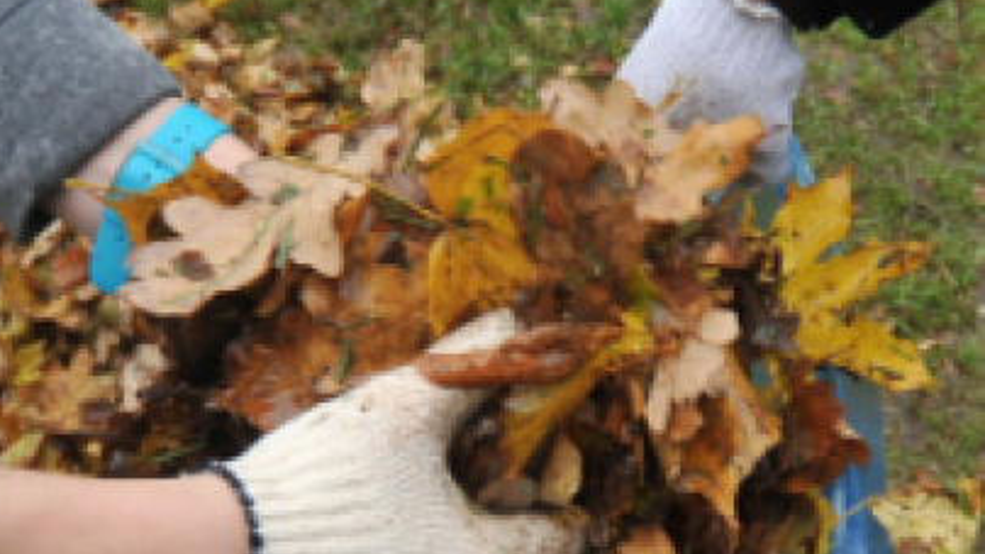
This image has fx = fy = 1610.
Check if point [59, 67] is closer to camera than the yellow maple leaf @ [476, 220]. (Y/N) N.
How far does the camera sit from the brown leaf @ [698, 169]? 559 millimetres.
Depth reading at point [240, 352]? 631 millimetres.
